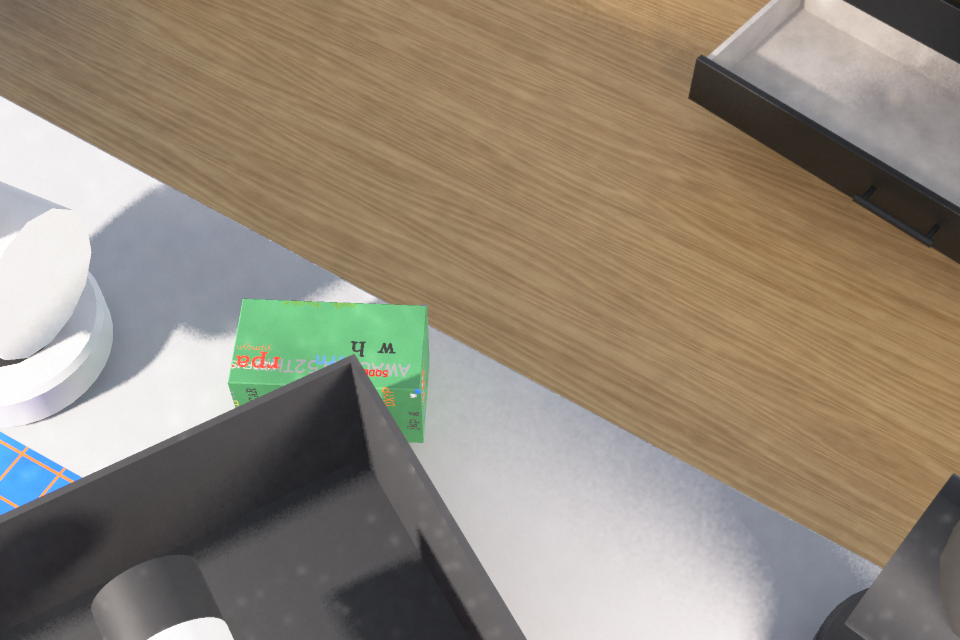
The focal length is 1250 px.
Q1. Tell me the distance between the box at pixel (329, 337) and the surface at (761, 374). Answer in a sentence.
A1. The segment joining the box at pixel (329, 337) and the surface at (761, 374) has a length of 967 millimetres.

Q2. What's the distance from my viewpoint to the box at pixel (329, 337)? Answer in a sentence.
A2. The photo places the box at pixel (329, 337) at a depth of 803 millimetres.

Q3. Camera-to-surface at (56, 353) range? Answer in a sentence.
A3. The z-distance from the camera to the surface at (56, 353) is 834 millimetres.

Q4. Range to the surface at (310, 354)? Answer in a sentence.
A4. The camera is separated from the surface at (310, 354) by 795 millimetres.

Q5. Guess how far the surface at (277, 351) is from the lens. Use a full sentence.
A5. The distance from the camera to the surface at (277, 351) comes out to 796 millimetres.

Q6. What's the range from the camera to the surface at (863, 495)? Tell me briefly.
A6. The depth of the surface at (863, 495) is 1550 millimetres.

Q7. please estimate depth for the surface at (249, 604)
Answer in a sentence.
A7. Looking through the camera, the surface at (249, 604) is about 771 millimetres away.

Q8. Which is nearer to the camera, would you say: the surface at (309, 578) or the surface at (761, 374)? Answer in a sentence.
A8. Of the surface at (309, 578) and the surface at (761, 374), the shallower in depth is the surface at (309, 578).

